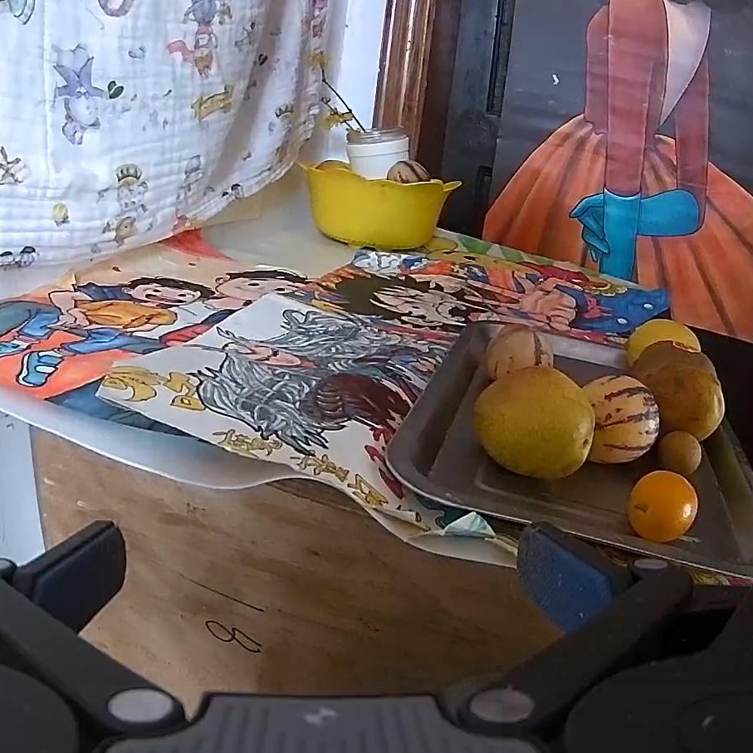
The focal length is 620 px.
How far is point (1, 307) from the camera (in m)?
0.405
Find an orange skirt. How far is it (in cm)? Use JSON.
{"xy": [715, 271], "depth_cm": 99.1}
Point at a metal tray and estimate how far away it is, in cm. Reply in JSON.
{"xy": [733, 537], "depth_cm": 25.2}
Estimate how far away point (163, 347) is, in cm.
39.3
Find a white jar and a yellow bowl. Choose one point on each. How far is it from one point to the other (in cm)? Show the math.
White jar: at (374, 148), depth ≈ 73.9 cm
Yellow bowl: at (383, 215), depth ≈ 74.7 cm
Offset in the image plane ≈ 8.8 cm
Depth offset = 74.7 − 73.9 = 0.8 cm
Total distance = √(offset in the image plane² + depth offset²) = √(8.8² + 0.8²) = 8.8 cm
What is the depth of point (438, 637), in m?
0.381
